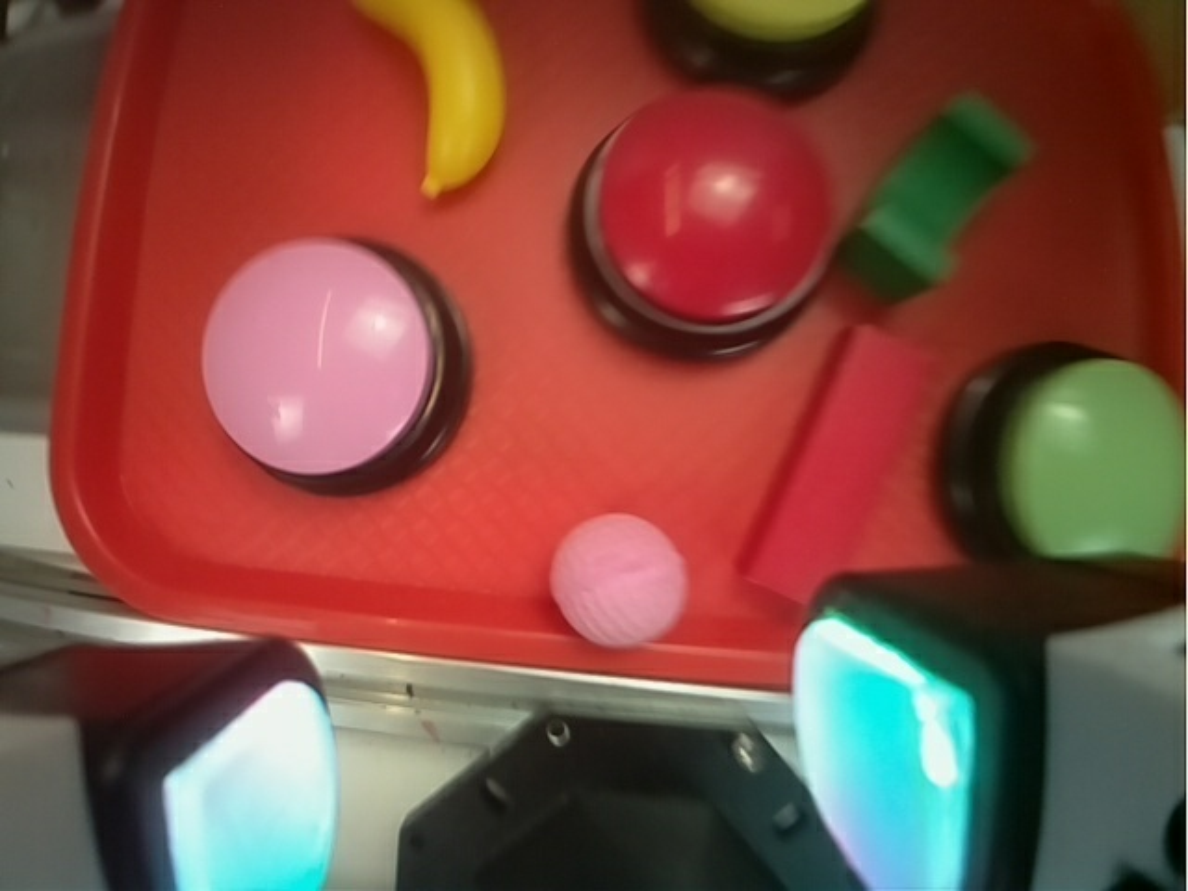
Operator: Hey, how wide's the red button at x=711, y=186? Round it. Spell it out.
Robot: seven centimetres
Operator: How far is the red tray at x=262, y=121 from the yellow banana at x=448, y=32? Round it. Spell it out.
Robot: eight centimetres
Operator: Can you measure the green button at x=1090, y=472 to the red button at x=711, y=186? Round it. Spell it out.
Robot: fifteen centimetres
